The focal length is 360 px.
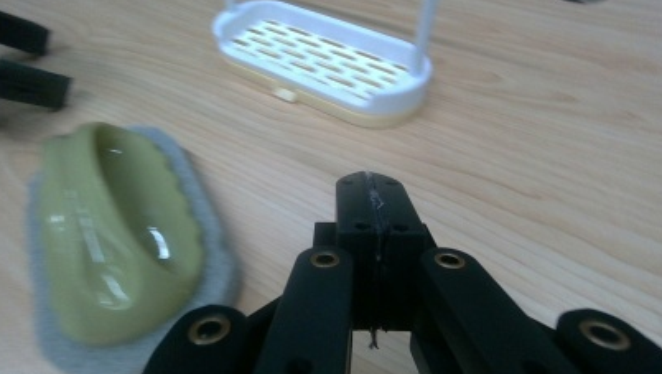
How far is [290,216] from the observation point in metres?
0.19

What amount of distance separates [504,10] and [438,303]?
338 mm

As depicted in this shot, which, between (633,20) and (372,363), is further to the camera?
(633,20)

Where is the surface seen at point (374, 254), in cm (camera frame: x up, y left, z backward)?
(-1.5, -1.0, -8.1)

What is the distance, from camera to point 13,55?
300mm

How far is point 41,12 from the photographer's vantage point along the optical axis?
13.74 inches

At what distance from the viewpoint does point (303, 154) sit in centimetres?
21.8

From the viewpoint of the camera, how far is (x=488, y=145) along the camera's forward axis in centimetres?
21.8

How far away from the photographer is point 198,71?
0.28 m

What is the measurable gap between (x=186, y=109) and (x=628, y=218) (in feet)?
0.89

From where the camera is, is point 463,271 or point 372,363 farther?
point 372,363

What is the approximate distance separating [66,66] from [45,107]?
5.5cm

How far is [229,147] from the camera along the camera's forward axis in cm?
22.4

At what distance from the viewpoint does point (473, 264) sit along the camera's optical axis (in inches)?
2.87

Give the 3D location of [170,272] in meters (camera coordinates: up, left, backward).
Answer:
(-0.034, 0.063, -0.140)

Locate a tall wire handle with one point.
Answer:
(425, 30)

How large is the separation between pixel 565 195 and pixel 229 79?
23.2 centimetres

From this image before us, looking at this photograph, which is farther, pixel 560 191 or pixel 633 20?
pixel 633 20
